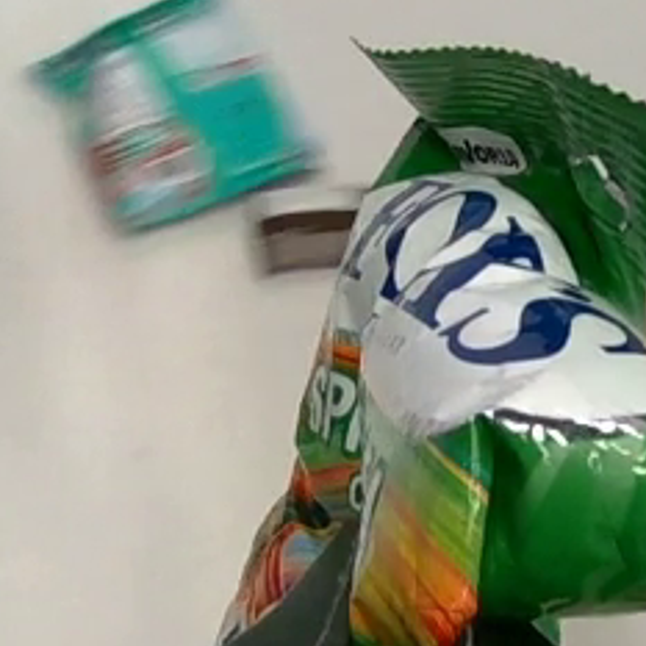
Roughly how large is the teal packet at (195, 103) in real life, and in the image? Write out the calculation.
Actual size ≈ 12.8 cm
Opposite edges: (87, 162), (265, 65)
Apparent size = √((265 - 87)² + (162 - 65)²) = 203 px
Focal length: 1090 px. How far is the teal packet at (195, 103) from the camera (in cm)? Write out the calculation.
Distance from the camera = focal length · actual size / apparent size = 1090 · 12.8 / 203 = 68.7 cm
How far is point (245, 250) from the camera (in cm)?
63.6
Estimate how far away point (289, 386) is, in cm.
60.0
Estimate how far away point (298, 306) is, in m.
0.625
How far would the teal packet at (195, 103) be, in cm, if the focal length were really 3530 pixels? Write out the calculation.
Distance from the camera = focal length · actual size / apparent size = 3530 · 12.8 / 203 = 222.6 cm
